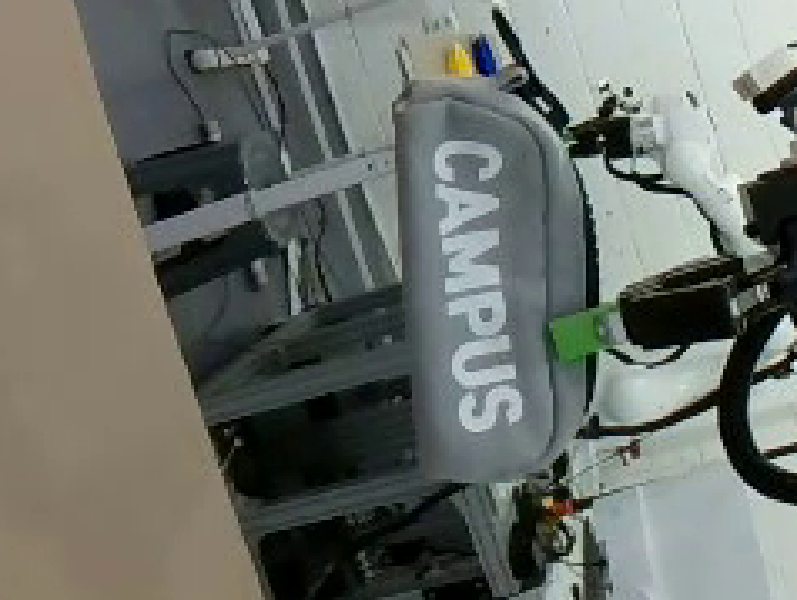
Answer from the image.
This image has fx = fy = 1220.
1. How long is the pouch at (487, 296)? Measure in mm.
Approx. 204 millimeters
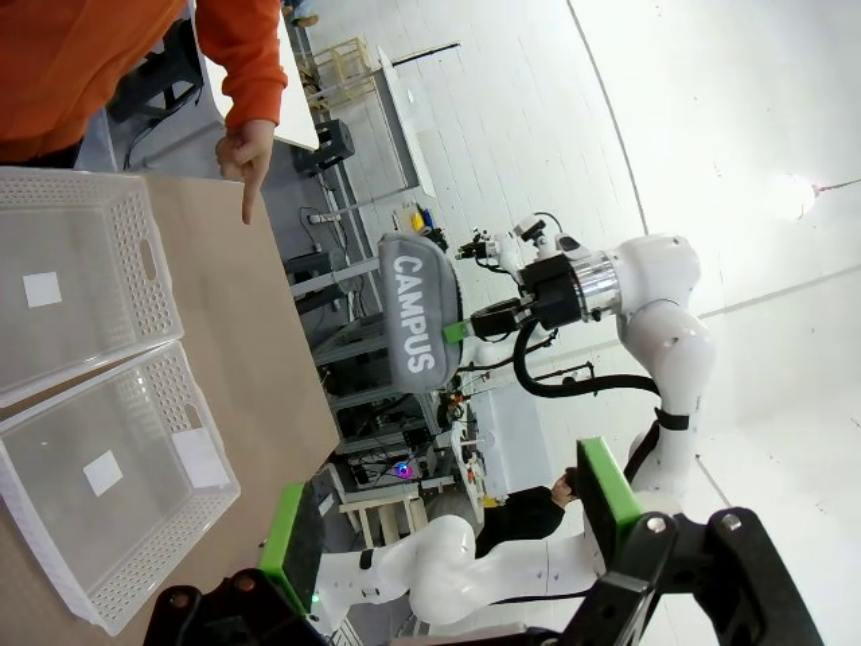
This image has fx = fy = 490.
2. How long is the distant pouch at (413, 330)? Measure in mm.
Approx. 206 millimeters
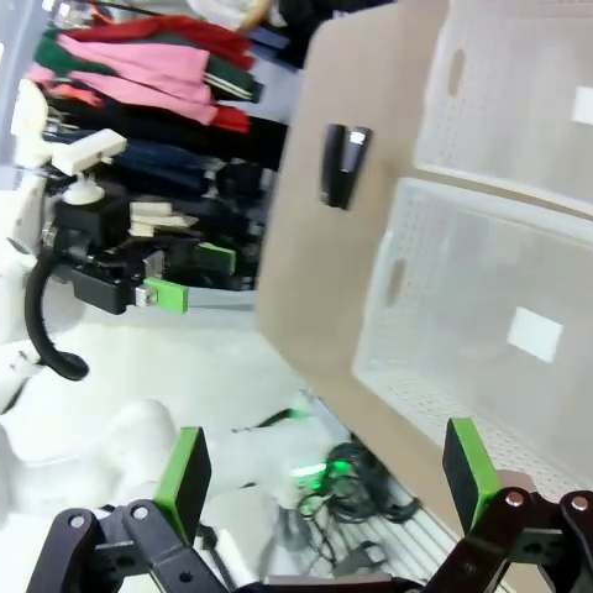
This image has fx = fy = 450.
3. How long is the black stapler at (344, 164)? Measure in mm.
Approx. 116 millimeters
